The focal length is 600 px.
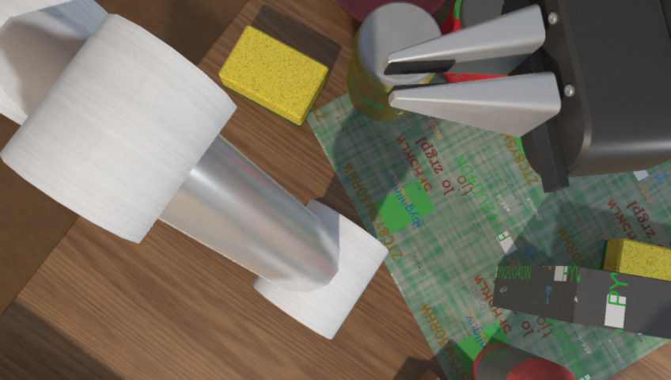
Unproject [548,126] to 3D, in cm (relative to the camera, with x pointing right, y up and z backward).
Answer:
(9.5, 2.9, -26.7)

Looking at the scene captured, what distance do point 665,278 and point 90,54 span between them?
0.515 metres

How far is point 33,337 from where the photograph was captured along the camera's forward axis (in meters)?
0.538

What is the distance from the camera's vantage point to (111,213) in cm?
22.3

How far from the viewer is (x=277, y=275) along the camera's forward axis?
1.122ft

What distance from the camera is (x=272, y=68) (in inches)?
21.36

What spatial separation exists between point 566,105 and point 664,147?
0.047m

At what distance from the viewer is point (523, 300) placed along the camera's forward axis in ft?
1.577

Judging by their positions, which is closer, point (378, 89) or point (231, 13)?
point (378, 89)

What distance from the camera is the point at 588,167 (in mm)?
262

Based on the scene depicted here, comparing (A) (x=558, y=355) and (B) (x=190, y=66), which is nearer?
(B) (x=190, y=66)

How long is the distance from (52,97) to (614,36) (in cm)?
23.3

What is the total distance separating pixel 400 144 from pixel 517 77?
31.9cm

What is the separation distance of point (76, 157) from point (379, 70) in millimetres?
287

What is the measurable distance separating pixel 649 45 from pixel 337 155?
34.0 centimetres

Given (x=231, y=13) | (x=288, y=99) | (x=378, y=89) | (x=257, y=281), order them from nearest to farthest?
(x=257, y=281) < (x=378, y=89) < (x=288, y=99) < (x=231, y=13)

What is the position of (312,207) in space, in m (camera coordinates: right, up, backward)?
(-0.015, -0.011, -0.393)

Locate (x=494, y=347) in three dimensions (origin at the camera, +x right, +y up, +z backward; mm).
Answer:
(145, -143, -543)

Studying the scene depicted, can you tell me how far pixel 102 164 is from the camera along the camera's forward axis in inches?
8.57

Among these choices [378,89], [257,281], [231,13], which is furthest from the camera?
[231,13]

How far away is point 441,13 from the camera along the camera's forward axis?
595 millimetres

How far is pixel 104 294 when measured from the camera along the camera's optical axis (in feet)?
1.790
